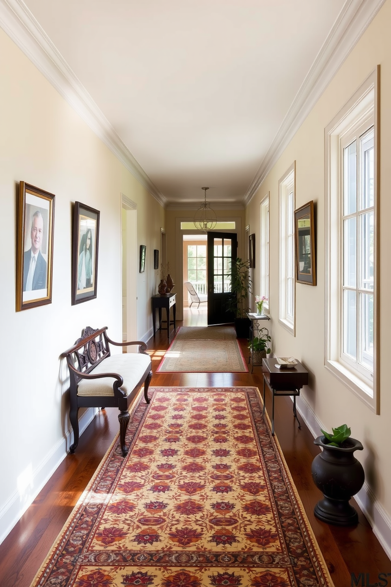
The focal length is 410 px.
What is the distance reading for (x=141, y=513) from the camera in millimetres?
2398

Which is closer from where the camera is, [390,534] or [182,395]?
[390,534]

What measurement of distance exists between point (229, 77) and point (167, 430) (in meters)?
3.00

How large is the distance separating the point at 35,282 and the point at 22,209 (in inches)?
19.4

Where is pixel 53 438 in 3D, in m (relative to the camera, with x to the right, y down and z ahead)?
(-1.04, 1.06, 3.02)

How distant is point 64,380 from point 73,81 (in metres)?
2.31

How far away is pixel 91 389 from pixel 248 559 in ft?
5.63

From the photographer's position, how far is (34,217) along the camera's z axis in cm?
259

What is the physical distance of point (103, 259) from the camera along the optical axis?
444cm

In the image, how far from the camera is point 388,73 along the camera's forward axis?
2.03 meters

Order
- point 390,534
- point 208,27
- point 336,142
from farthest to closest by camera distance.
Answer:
point 336,142, point 208,27, point 390,534

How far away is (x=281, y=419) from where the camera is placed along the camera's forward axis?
391cm

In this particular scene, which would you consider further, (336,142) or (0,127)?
(336,142)

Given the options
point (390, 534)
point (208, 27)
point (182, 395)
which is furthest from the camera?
point (182, 395)

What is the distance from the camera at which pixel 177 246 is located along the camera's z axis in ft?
33.7

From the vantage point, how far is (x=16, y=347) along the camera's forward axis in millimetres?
2416

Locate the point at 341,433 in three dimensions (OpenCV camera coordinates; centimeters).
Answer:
(83, 79, 233)

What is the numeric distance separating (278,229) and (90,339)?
9.31ft

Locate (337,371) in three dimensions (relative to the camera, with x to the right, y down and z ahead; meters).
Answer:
(0.98, 0.54, 2.85)

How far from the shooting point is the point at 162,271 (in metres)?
10.0

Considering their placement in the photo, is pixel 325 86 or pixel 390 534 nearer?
pixel 390 534

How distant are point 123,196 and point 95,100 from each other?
6.27 ft

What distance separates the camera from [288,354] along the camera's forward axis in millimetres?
4664
